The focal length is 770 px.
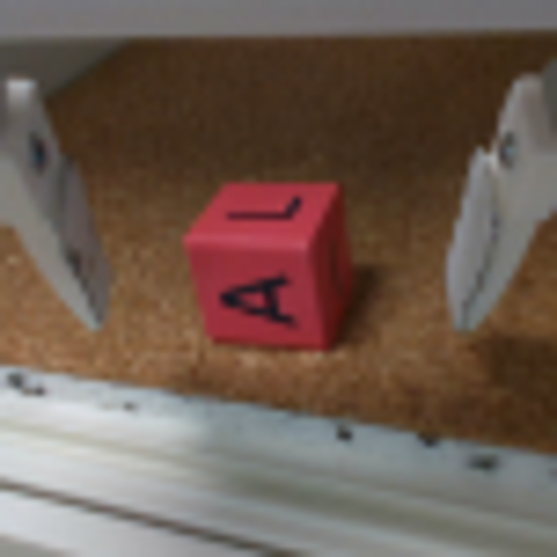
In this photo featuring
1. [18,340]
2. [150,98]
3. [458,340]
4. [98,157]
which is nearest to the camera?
[458,340]

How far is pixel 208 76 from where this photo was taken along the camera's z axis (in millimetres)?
447

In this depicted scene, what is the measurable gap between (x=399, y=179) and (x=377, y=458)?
5.30 inches

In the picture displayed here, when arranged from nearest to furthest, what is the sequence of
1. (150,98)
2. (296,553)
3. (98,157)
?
1. (296,553)
2. (98,157)
3. (150,98)

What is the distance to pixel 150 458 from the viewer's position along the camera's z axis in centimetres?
21.3

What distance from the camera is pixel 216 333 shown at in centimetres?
22.5

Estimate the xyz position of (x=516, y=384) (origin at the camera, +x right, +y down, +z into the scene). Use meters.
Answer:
(0.060, 0.027, 0.194)

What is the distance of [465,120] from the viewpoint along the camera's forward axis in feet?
1.10

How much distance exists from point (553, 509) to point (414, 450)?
0.114 ft

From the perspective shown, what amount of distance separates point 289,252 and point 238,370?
0.129 ft

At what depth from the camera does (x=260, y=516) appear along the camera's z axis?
7.42 inches

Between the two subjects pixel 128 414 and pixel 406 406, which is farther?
pixel 128 414

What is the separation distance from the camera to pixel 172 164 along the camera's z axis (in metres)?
0.35

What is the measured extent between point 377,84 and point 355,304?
19.3 cm

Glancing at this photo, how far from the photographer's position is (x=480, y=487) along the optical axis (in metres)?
0.18

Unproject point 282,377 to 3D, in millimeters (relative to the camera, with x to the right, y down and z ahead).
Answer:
(1, 27, 211)

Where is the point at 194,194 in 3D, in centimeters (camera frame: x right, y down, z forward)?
(-3.5, -3.5, 31.9)

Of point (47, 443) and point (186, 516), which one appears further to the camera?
point (47, 443)

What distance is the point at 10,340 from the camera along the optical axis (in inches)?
9.74

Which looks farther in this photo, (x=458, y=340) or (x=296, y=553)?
(x=458, y=340)

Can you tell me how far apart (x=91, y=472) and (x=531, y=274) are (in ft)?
0.46

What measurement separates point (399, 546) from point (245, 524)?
1.49 inches

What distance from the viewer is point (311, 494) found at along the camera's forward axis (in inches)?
7.53
